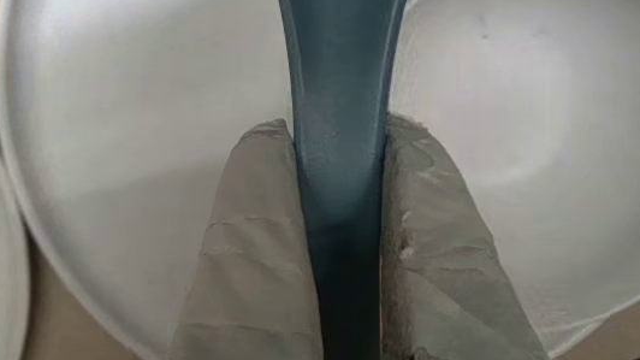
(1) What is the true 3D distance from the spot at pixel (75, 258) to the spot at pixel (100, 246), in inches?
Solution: 0.4 inches
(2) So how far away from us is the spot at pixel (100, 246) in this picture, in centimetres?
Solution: 26.5 centimetres
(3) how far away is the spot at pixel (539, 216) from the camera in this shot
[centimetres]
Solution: 27.2 centimetres
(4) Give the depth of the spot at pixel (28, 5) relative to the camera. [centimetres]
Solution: 23.7 centimetres
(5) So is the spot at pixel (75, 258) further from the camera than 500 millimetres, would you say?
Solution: no
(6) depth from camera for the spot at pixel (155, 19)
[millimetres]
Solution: 249 millimetres
